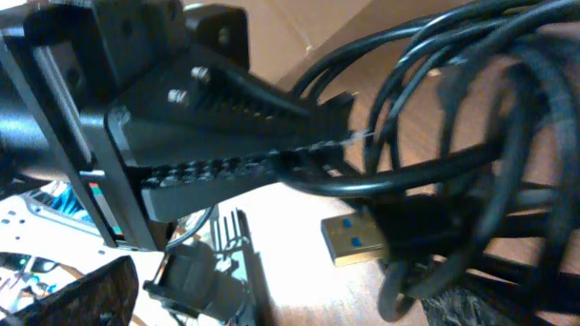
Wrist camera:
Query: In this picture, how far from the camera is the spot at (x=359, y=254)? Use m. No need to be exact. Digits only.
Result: 0.10
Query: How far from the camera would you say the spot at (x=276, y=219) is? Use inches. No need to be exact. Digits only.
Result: 22
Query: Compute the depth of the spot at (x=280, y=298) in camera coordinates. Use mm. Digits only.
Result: 455
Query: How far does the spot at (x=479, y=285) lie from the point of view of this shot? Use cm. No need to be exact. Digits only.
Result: 8
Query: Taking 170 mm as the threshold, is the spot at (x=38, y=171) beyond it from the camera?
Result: No
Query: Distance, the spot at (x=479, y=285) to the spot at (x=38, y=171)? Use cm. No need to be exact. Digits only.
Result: 16
